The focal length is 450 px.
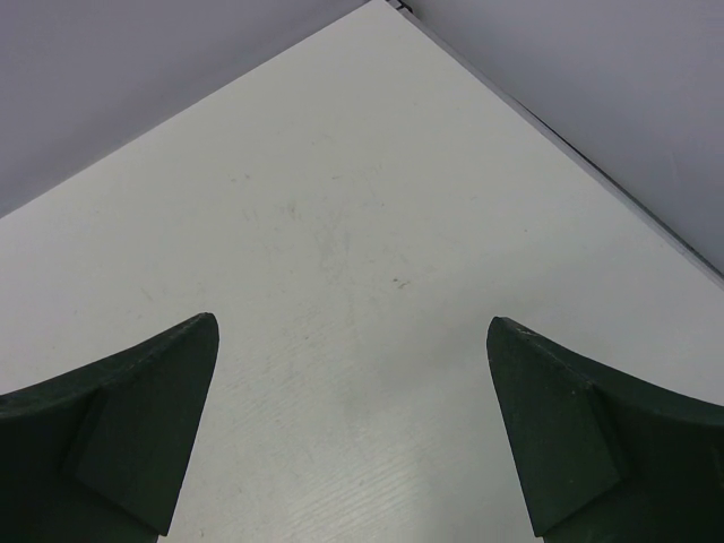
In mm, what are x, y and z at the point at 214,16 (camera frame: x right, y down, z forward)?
(-183, -319, 555)

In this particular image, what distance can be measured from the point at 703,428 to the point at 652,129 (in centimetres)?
36.0

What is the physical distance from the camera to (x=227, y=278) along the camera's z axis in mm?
417

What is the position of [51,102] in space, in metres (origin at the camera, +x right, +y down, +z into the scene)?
(-0.383, -0.208, 0.547)

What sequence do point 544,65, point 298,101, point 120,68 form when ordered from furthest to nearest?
point 120,68
point 298,101
point 544,65

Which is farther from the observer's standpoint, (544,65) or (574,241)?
(544,65)

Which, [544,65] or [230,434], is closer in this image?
[230,434]

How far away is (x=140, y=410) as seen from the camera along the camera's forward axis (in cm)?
9.7

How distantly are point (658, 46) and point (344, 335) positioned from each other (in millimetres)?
303

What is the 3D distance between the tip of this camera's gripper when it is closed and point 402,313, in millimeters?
208

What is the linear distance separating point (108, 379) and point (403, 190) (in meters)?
0.349

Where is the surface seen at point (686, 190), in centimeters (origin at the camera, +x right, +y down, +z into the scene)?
(25.2, -6.1, 34.0)

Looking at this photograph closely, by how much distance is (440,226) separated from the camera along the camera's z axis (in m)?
0.382

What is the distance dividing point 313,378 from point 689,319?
267 mm

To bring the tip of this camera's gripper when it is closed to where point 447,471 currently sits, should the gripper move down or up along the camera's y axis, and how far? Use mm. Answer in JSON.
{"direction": "down", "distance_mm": 114}

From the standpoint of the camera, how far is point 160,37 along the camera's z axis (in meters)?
0.546

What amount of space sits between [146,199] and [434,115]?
1.086ft

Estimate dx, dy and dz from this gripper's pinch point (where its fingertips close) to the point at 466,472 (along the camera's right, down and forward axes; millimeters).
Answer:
(73, 113, 139)

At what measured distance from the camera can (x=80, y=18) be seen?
49.5cm

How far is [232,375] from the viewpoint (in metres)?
0.367

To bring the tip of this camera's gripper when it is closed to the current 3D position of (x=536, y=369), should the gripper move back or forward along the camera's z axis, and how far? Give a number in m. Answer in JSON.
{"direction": "back", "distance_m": 0.041}

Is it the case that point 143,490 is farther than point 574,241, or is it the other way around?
point 574,241

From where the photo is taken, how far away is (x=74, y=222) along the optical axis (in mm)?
518

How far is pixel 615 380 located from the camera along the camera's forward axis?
90mm

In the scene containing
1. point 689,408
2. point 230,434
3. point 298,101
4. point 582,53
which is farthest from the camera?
point 298,101

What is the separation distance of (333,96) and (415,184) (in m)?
0.170

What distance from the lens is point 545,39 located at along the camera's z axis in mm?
398
